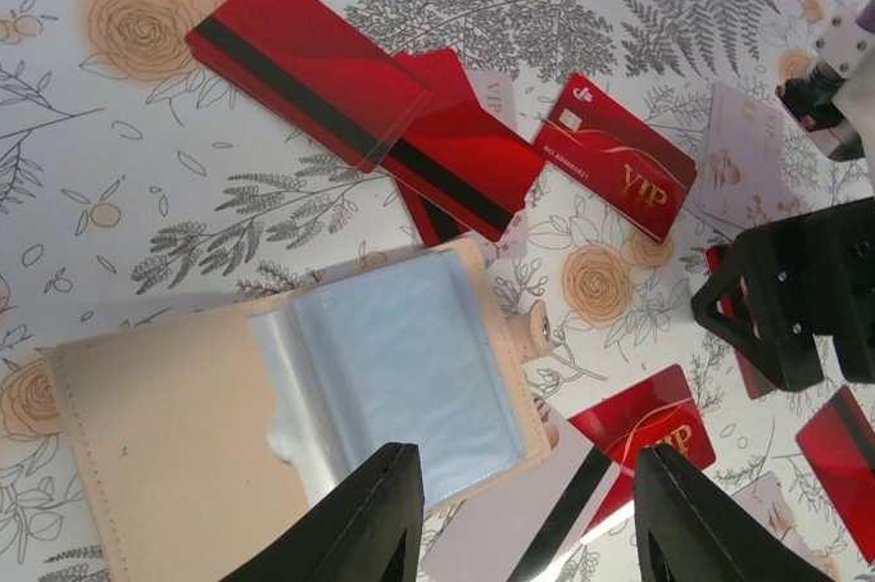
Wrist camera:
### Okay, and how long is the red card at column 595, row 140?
The maximum extent of the red card at column 595, row 140 is roughly 8.6 centimeters.

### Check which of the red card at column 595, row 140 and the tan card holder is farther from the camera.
For the red card at column 595, row 140 versus the tan card holder, the deeper object is the red card.

